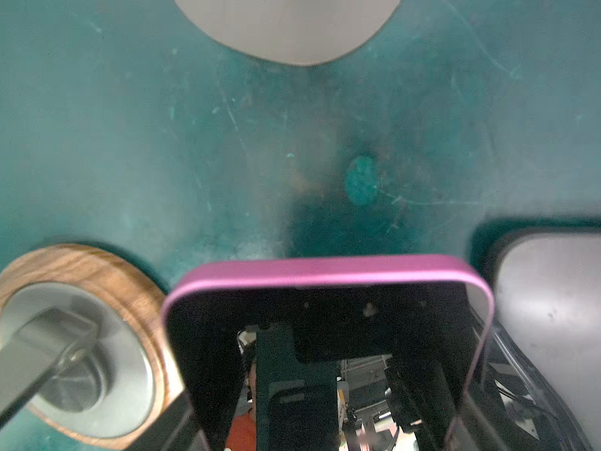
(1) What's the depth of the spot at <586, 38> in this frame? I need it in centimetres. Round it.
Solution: 6 centimetres
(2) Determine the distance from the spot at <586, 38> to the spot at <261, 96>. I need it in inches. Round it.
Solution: 4 inches
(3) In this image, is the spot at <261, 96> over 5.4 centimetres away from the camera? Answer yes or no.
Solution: yes
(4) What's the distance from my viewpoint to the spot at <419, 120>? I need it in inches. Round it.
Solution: 3 inches
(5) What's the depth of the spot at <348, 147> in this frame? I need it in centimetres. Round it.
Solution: 8 centimetres
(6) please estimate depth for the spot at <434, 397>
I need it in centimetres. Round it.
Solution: 7 centimetres
